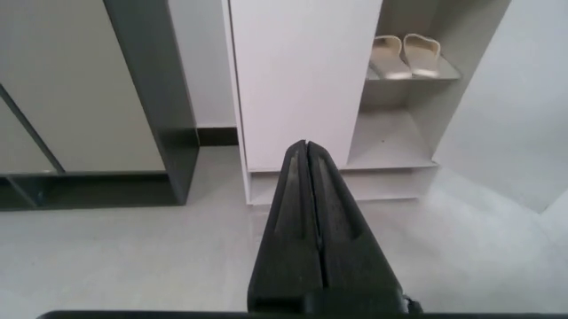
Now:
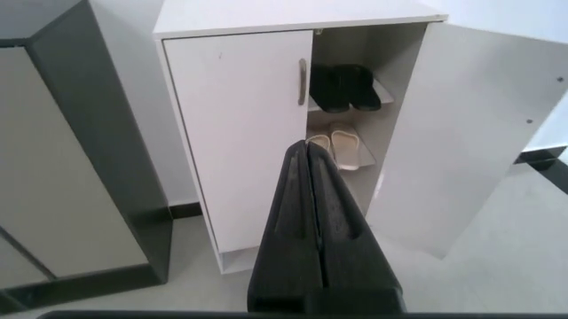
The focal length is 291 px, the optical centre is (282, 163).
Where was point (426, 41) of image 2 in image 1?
out of view
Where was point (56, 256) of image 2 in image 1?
[63, 140]
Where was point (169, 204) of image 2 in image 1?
[197, 126]
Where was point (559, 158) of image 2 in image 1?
out of view
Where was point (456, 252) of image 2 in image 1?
[548, 222]
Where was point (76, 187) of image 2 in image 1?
[84, 33]
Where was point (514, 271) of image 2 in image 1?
out of view
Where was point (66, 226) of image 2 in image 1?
[73, 95]
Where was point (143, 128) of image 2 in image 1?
[176, 15]
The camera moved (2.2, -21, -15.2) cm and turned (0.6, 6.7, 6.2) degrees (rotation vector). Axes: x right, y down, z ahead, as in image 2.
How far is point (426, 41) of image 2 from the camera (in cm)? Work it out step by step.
Match in image 1: out of view, so can't triangulate
Depth: about 53.0 cm
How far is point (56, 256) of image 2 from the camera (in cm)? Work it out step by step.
Match in image 1: (63, 140)
Lens distortion: small
Corrected for the turn = (63, 140) rotated by (-0.6, -6.7, -6.2) degrees = (3, 169)
Parallax in y = 169 - 256 = -87 px
Pixels from centre = 169 - 163 = 6 px
Depth = (focal length * move down - pixels from centre * move ahead) / parallax = (291 * (-21) - 6 * (-15.2)) / (-87) = (-6111 - (-91.2)) / (-87) = -6019.8 / (-87) = 69.2 cm
